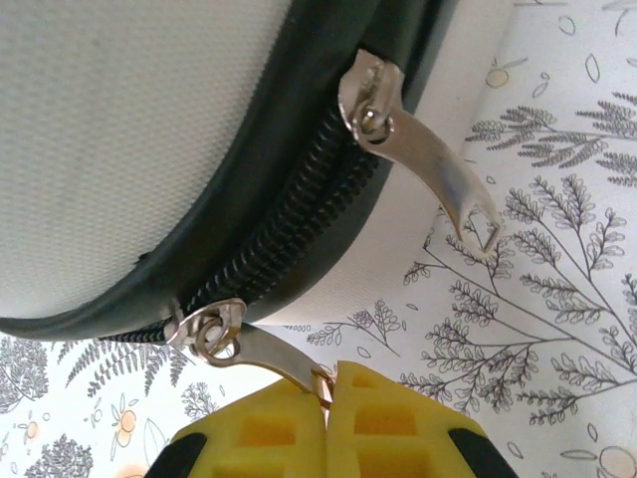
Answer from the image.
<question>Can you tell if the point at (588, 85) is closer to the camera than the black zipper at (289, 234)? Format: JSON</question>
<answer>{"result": false}</answer>
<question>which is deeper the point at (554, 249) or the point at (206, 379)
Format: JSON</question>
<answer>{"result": "point at (206, 379)"}</answer>
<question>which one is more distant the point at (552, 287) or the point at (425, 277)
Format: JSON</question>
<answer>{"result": "point at (425, 277)"}</answer>
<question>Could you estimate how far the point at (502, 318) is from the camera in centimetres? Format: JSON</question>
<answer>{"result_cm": 14.1}</answer>
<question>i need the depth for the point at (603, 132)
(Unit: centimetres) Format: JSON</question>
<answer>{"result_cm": 14.4}</answer>
